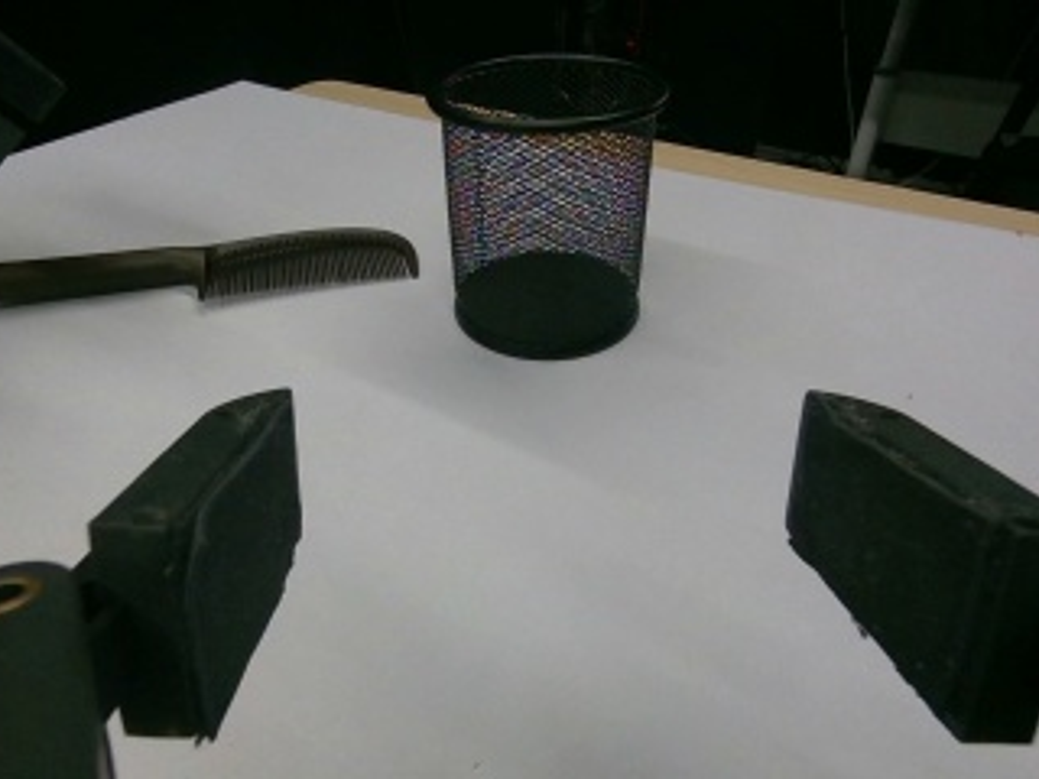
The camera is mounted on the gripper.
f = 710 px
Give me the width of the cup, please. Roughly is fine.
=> Somewhere near 75 millimetres.
